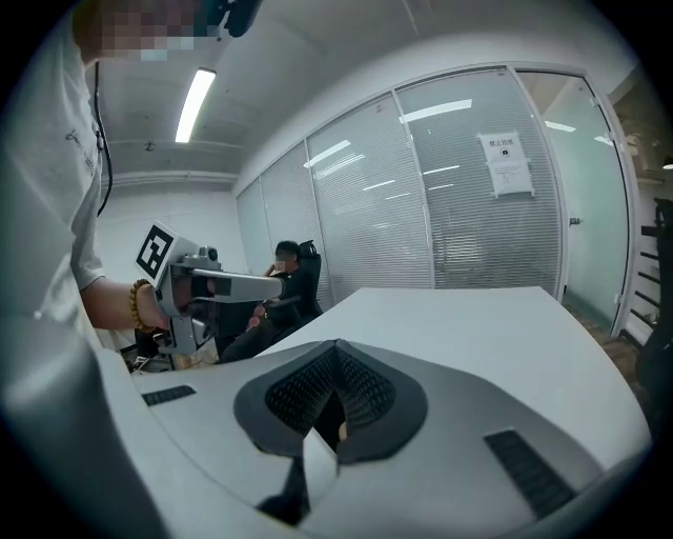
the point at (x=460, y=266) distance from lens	41.9 in.
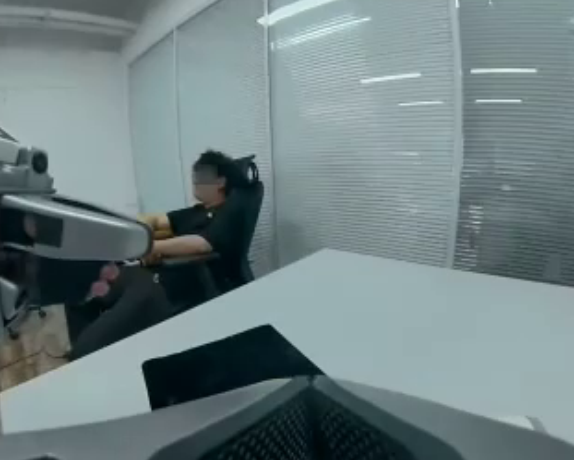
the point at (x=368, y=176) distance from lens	55.2 in.
